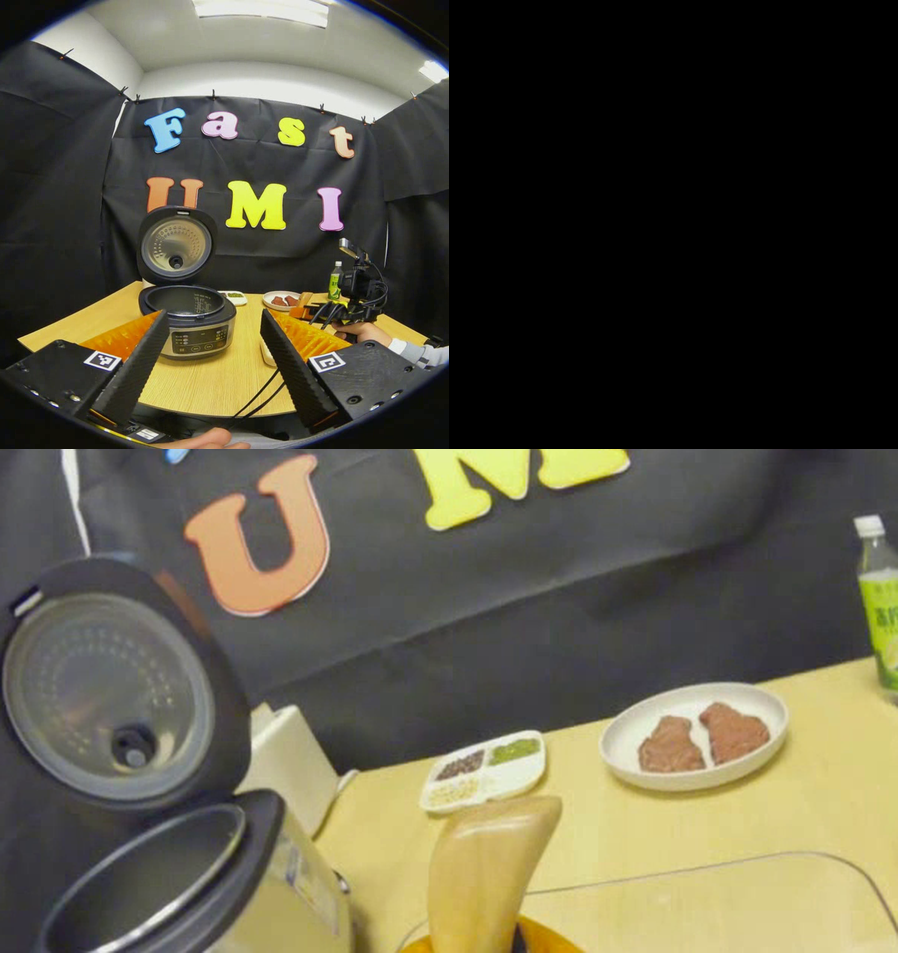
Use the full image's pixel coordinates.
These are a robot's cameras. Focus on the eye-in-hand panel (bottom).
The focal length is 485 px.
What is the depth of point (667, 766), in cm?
48.3
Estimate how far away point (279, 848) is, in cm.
28.5
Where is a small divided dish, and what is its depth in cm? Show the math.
Pixel: (484, 772)
Endpoints: (423, 789), (547, 755)
Size in pixels = √((547 - 423)² + (789 - 755)²) = 129 px
Real size ≈ 17.1 cm
Distance from the camera = focal length · real size / size in pixels = 485 · 17.1 / 129 = 64.3 cm
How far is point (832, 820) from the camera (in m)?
0.32
